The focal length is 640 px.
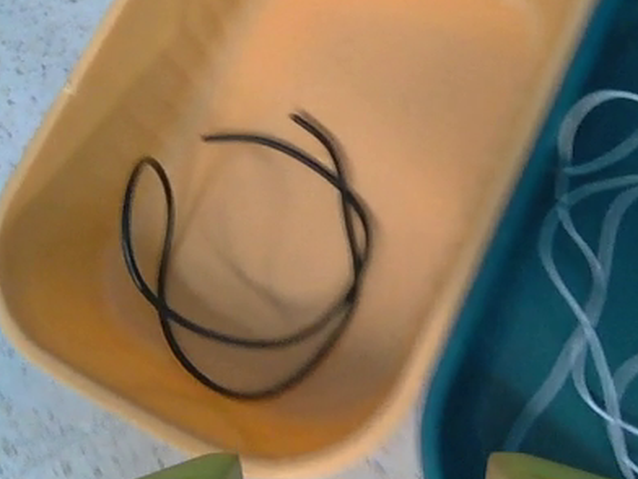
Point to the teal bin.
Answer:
(476, 391)

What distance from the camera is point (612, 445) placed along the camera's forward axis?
0.23m

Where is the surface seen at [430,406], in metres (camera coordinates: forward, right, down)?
(0.187, 0.033, 0.050)

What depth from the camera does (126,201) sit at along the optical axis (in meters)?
0.28

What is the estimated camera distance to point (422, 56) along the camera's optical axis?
0.28 meters

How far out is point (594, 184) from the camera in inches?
9.96

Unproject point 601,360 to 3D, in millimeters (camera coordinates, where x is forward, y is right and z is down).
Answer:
(222, 101, 43)

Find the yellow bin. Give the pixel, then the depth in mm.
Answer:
(61, 290), 252 mm

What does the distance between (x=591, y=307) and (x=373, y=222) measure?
3.69 inches

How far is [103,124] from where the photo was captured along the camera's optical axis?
0.843 ft

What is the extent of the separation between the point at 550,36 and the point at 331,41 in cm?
9.7

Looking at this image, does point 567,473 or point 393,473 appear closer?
point 567,473

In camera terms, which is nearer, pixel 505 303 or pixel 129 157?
pixel 505 303

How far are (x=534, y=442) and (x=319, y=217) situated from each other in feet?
0.41

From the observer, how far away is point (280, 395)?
25.9 centimetres

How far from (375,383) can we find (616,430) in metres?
0.09

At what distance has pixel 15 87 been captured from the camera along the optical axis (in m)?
0.33

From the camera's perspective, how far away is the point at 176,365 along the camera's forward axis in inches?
10.47

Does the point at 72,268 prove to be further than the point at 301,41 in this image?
No
